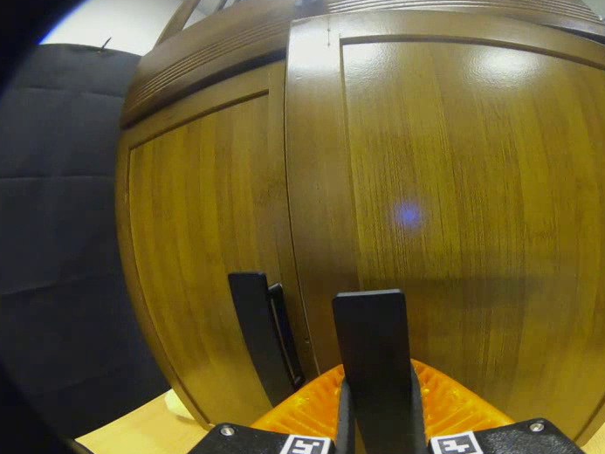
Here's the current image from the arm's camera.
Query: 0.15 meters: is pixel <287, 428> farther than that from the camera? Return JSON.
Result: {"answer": false}
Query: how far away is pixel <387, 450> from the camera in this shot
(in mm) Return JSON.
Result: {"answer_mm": 106}
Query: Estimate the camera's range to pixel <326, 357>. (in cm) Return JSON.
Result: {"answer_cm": 17}
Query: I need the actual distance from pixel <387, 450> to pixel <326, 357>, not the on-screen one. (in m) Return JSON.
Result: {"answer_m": 0.08}
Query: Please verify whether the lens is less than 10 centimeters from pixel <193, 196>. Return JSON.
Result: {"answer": false}
